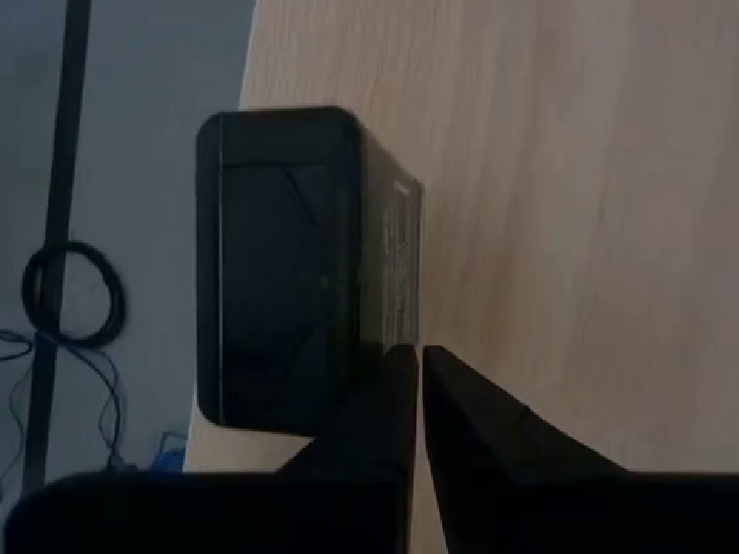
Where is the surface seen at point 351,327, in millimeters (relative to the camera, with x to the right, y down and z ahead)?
(-3, 8, 79)

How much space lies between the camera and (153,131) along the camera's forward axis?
119.8 centimetres

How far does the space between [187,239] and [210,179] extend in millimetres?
1188

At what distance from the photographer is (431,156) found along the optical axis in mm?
151

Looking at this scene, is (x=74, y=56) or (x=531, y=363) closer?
(x=531, y=363)

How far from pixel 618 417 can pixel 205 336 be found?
119 mm

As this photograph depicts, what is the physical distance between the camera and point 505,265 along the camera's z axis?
14.7 centimetres

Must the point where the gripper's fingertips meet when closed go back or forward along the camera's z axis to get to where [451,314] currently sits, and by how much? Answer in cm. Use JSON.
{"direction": "forward", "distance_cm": 4.2}

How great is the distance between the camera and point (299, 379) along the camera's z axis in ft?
0.262

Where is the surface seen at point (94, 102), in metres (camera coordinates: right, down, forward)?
(-0.678, -0.431, 1.231)

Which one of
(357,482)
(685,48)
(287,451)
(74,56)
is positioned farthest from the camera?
(74,56)

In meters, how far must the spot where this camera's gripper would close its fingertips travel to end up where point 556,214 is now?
0.067

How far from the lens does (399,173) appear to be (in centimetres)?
11.0

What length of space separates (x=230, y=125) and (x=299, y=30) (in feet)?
0.319

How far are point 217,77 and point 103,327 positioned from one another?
2.219ft

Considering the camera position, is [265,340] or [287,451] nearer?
[265,340]

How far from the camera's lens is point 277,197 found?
3.06 inches

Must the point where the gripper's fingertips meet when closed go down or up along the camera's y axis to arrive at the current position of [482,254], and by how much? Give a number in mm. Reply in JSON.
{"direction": "up", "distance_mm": 27}

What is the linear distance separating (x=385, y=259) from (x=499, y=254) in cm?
6.1

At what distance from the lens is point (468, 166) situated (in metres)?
0.149

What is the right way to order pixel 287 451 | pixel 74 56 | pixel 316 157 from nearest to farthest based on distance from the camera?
1. pixel 316 157
2. pixel 287 451
3. pixel 74 56

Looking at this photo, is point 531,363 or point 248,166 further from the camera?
point 531,363

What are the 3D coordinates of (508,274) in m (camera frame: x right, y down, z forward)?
(0.041, -0.001, 0.147)

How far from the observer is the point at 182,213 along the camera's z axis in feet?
3.907

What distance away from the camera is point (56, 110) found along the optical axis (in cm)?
125.8

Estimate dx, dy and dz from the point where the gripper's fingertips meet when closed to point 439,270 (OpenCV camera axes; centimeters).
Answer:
(1.0, -2.2, 4.3)

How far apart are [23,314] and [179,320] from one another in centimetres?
46.1
